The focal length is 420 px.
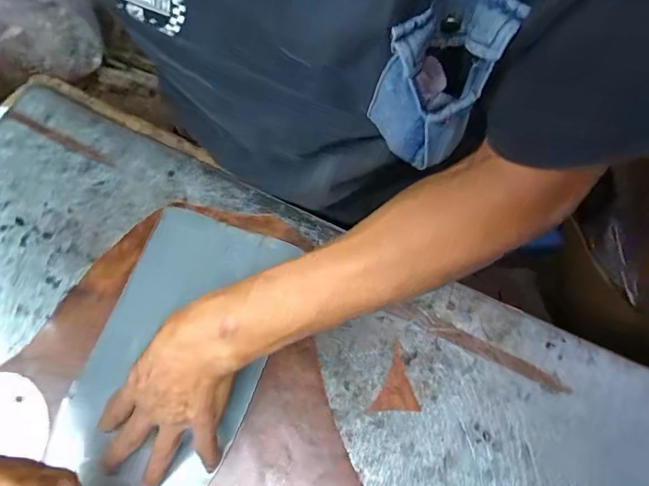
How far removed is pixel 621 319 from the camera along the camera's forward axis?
133.8 cm

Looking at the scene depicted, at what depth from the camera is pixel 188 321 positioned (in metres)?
0.281

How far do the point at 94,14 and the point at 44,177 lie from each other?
138.2 centimetres

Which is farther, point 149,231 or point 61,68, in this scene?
point 61,68

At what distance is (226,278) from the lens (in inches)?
16.84

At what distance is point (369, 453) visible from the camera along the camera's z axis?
369 mm

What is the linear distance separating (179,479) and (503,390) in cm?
29.9

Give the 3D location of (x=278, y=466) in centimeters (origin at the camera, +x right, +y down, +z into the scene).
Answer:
(-3.9, 19.1, 35.8)

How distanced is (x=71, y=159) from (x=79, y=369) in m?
0.228

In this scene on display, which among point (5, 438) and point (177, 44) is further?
point (5, 438)

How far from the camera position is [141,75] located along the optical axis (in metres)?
1.649

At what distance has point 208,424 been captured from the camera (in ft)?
1.029

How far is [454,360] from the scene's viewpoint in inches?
15.94

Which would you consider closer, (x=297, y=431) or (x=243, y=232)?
(x=297, y=431)

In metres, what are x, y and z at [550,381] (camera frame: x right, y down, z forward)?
(0.215, 0.132, 0.398)

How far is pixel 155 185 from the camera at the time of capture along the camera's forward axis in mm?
459

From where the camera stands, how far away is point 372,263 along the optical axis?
0.256 metres

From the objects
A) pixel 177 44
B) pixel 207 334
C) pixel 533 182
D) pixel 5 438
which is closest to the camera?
pixel 533 182

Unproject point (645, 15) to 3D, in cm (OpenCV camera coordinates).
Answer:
(17.8, -12.6, 23.2)

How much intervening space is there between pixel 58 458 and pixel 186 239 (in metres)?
0.220

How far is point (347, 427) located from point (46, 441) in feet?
0.854

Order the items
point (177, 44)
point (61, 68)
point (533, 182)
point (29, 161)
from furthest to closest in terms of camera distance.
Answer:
point (61, 68), point (29, 161), point (177, 44), point (533, 182)

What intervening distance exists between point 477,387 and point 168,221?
0.351 m
